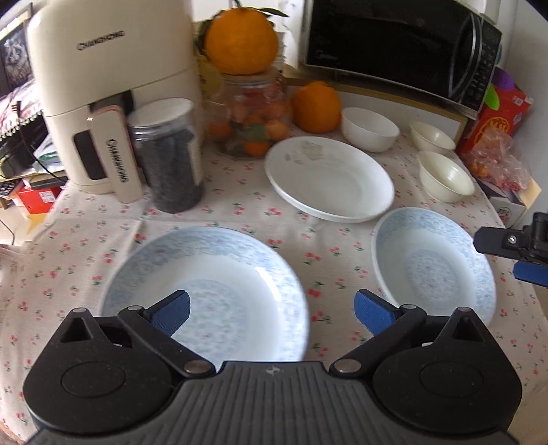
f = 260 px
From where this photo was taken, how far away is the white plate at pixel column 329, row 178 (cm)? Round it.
35 cm.
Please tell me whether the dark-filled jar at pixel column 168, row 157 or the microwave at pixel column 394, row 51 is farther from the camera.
The microwave.
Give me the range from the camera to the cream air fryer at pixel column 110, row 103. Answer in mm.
202 mm.
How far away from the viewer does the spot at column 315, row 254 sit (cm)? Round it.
27 cm.
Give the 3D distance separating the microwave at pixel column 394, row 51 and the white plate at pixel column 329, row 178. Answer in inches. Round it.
12 in.
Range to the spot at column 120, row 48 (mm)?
179 mm.
